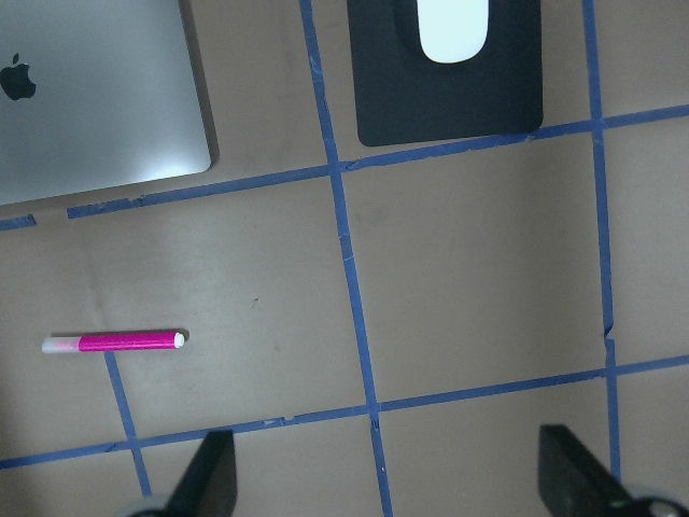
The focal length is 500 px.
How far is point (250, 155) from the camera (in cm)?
45.2
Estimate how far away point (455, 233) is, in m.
0.47
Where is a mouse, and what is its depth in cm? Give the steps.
Location: (453, 26)
Opposite edges: (419, 31), (487, 31)
Span in pixels = 487 - 419 = 68 px
Actual span ≈ 5.6 cm
Depth = focal length * actual span / span in pixels = 500 * 5.6 / 68 = 41.2 cm
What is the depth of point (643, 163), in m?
0.45
